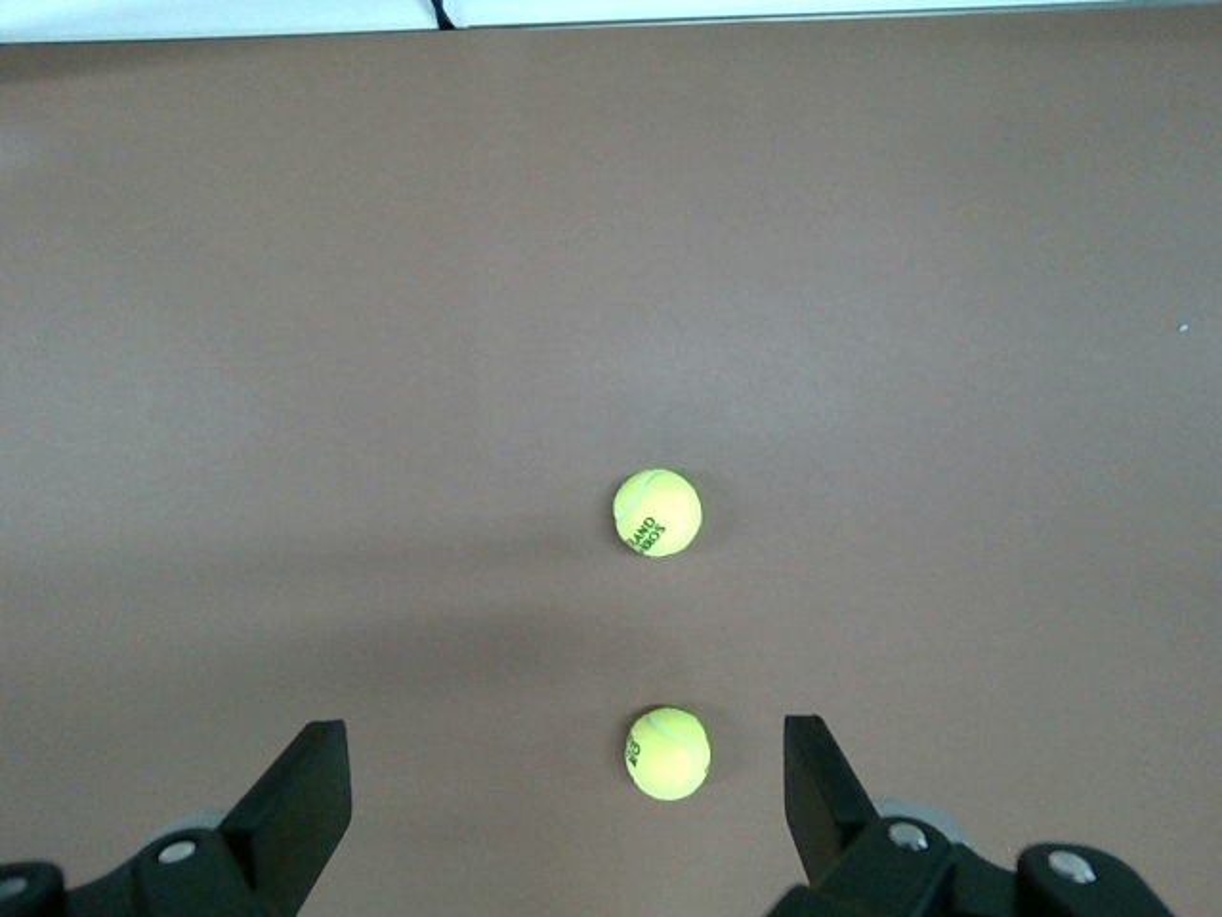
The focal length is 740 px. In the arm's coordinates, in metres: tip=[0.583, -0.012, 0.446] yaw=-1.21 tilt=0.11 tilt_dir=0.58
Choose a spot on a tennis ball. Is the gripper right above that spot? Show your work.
Tennis ball: pixel (655, 507)
Spot straight below the gripper: (611, 530)
Offset right in the image: about 0.035 m
Offset up in the image: about 0.022 m
Image right, in the arm's axes = (cos(yaw), sin(yaw)) = (cos(-1.21), sin(-1.21)) = (0.353, -0.936)
Image up, in the arm's axes = (-sin(yaw), cos(yaw)) = (0.936, 0.353)
Move = offset right * image right + offset up * image up = 0.035 * (0.353, -0.936) + 0.022 * (0.936, 0.353) = (0.033, -0.025) m
Goal = tip + move = (0.583, -0.012) + (0.033, -0.025) = (0.616, -0.037) m
Distance to move = sqrt(0.033^2 + (-0.025)^2) = 0.041 m
Lined up (within 0.02 m)? 0.041 >= 0.02, so no
